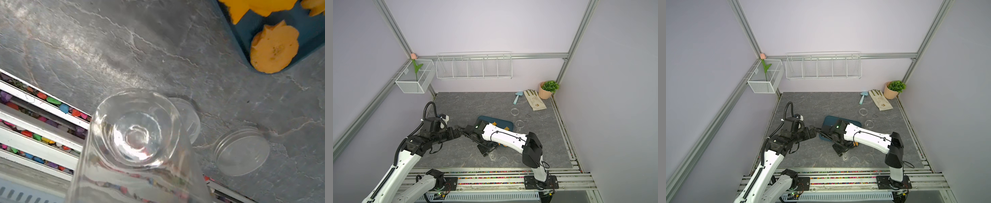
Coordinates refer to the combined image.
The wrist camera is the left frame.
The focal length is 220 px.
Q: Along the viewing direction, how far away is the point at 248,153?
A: About 30.3 centimeters.
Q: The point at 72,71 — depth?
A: About 19.6 centimeters.
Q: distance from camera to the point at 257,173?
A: About 33.2 centimeters.
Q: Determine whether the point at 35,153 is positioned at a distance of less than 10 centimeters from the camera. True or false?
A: False.
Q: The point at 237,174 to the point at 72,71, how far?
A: About 25.4 centimeters.
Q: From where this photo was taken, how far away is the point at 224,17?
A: About 19.0 centimeters.
